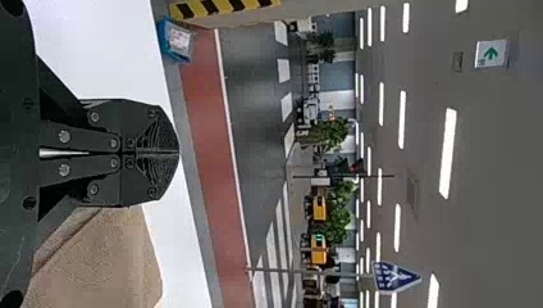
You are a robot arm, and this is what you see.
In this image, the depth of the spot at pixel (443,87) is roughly 3.9m.
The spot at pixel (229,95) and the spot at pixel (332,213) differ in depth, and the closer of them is the spot at pixel (229,95).
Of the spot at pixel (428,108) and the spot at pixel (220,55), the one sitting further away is the spot at pixel (428,108).
